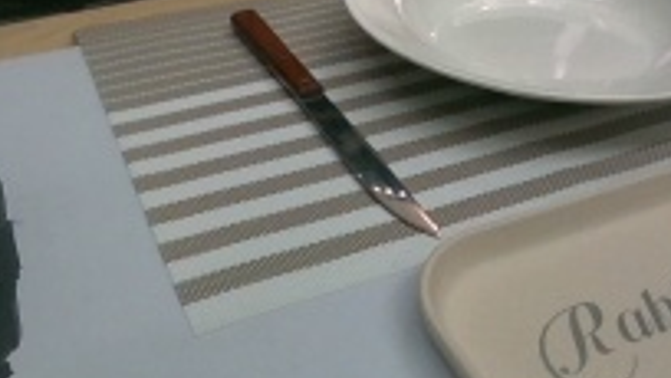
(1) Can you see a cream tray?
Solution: yes
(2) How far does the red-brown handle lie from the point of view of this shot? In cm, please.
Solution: 37.3 cm
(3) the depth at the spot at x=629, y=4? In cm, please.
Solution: 40.6 cm
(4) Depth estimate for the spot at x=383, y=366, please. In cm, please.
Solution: 22.6 cm
